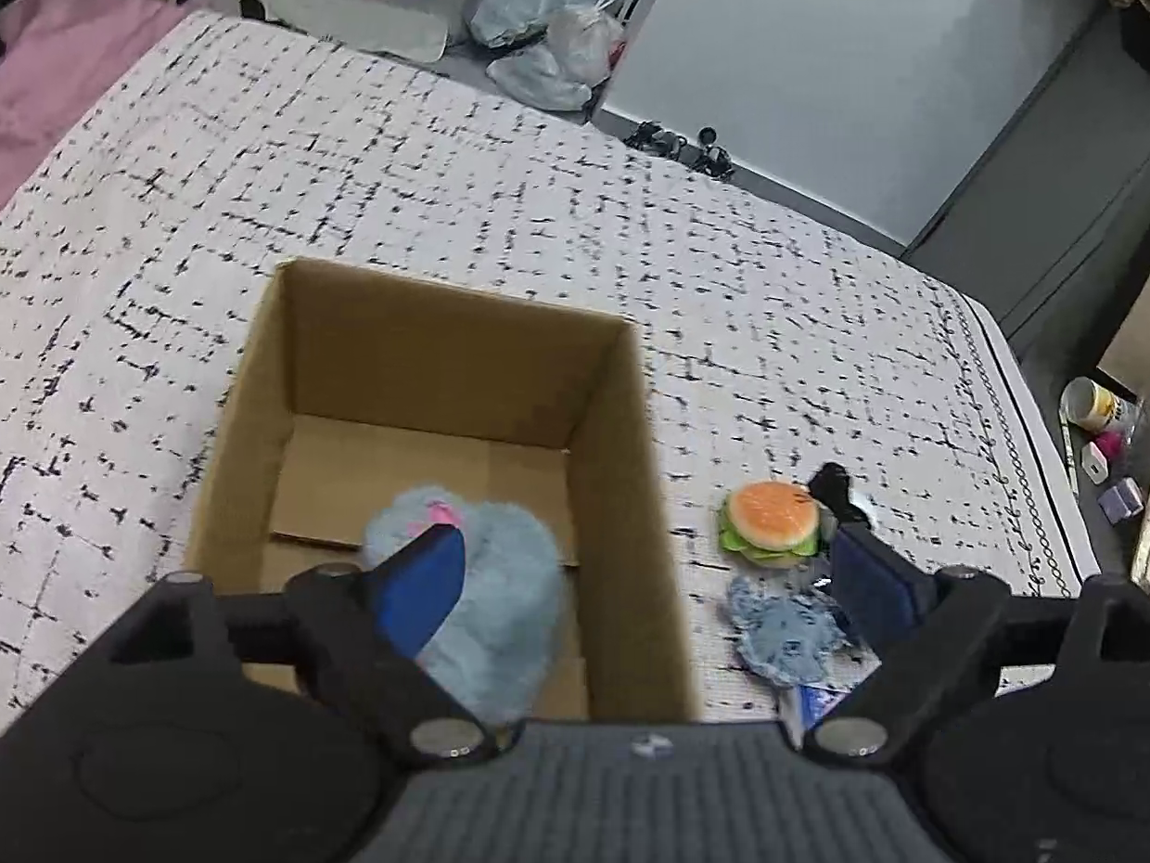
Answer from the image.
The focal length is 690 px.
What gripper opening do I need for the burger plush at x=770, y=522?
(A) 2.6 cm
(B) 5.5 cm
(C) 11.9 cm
(B) 5.5 cm
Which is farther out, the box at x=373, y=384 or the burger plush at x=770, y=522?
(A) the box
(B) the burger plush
(B) the burger plush
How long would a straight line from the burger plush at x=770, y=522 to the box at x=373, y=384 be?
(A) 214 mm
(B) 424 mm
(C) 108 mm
(A) 214 mm
